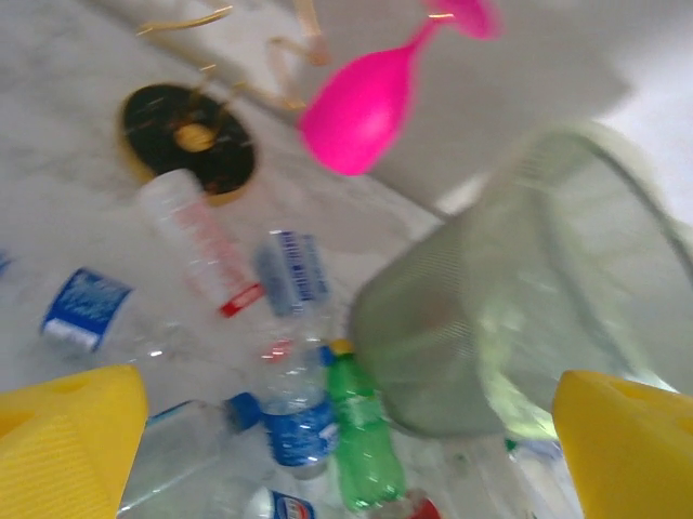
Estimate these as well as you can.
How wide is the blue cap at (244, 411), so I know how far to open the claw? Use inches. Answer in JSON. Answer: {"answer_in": 1.0}
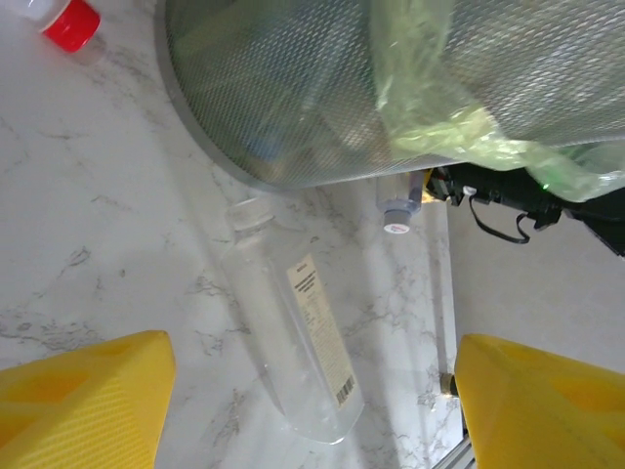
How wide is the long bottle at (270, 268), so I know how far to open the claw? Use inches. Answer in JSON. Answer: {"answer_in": 2.6}
